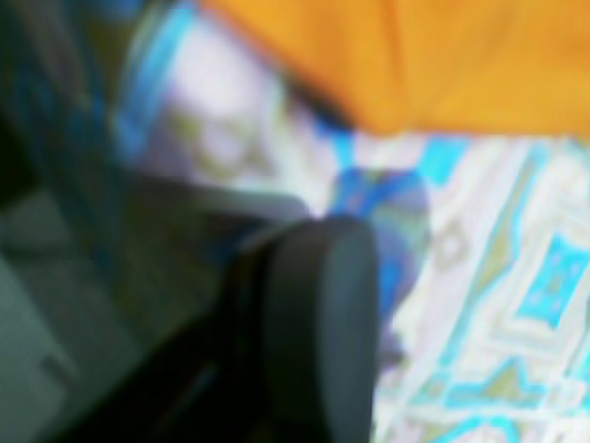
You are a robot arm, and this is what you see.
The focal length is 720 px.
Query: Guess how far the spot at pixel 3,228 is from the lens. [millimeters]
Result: ~891 mm
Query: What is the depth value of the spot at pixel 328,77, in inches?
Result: ~4.8 in
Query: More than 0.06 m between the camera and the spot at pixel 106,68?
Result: Yep
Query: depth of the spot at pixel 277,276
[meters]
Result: ~0.086 m
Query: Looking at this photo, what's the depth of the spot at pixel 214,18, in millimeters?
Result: ~115 mm
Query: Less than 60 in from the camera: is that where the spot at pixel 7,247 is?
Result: Yep
